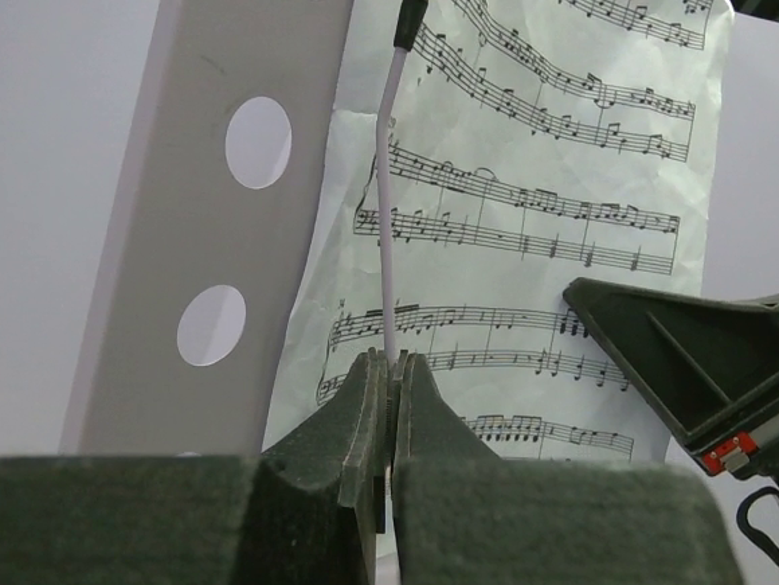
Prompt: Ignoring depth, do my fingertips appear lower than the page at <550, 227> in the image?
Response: yes

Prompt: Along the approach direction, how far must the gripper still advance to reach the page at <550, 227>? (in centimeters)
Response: ~8.8 cm

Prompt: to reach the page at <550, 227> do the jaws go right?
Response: yes

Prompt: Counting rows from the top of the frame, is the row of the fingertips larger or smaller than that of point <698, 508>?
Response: smaller

